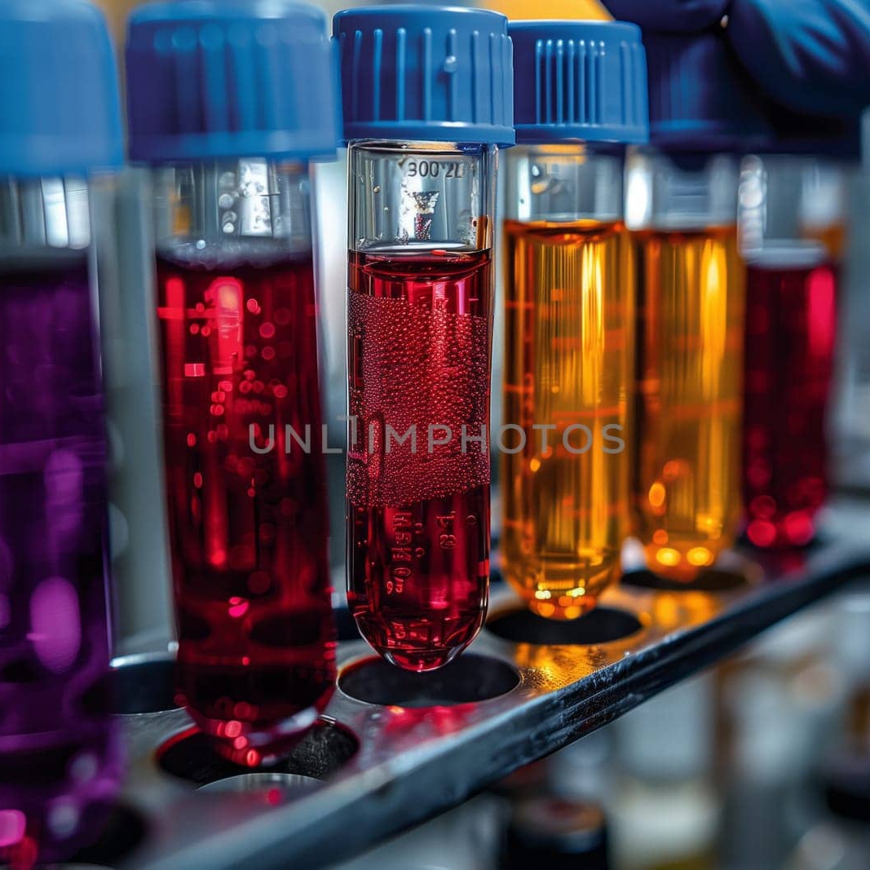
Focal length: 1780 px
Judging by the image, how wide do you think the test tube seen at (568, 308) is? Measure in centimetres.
1.9 cm
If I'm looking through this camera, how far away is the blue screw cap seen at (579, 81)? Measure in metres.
0.262 m
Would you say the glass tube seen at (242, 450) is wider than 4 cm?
No
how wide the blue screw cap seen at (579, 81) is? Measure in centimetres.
2.0 cm
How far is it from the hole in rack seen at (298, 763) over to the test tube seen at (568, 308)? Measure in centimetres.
8.0 cm
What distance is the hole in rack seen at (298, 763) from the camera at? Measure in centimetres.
24.9 cm
